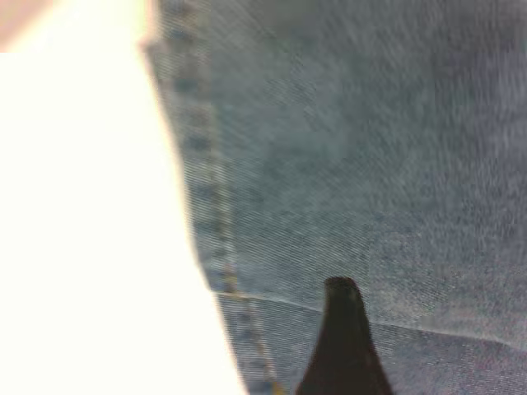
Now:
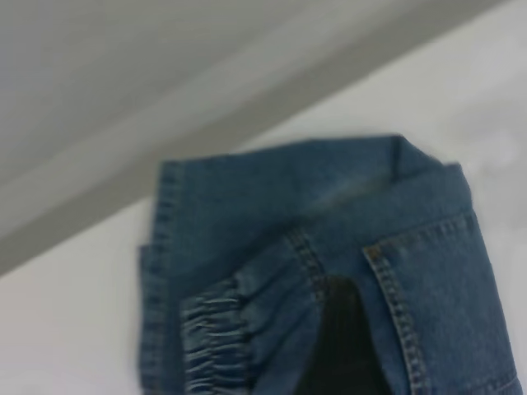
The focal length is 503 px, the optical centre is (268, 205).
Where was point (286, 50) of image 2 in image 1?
out of view
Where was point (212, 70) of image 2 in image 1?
out of view
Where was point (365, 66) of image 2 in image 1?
out of view
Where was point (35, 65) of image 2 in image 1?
out of view
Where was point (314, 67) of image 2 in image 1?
out of view
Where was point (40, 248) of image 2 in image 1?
out of view
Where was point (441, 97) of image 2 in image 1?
out of view
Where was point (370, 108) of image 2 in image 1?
out of view
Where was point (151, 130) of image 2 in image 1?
out of view
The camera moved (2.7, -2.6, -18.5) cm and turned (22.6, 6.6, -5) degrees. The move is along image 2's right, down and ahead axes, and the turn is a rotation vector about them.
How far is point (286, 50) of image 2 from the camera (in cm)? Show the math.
In image 1: out of view, so can't triangulate
Depth by eye ~ 42.8 cm
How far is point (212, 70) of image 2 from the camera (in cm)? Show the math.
In image 1: out of view, so can't triangulate
Depth by eye ~ 41.9 cm
